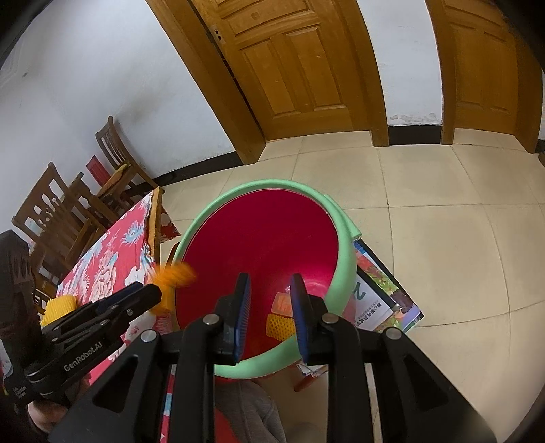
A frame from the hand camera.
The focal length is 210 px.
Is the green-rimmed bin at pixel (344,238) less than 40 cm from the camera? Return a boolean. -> True
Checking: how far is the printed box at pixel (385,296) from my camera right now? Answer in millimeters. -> About 347 mm from the camera.
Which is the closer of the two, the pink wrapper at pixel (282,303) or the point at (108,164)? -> Looks like the pink wrapper at pixel (282,303).
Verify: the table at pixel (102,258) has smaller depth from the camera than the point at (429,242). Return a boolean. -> True
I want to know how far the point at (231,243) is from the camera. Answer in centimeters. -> Maybe 34.4 cm.
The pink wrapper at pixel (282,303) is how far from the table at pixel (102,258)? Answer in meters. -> It comes to 0.400 m.
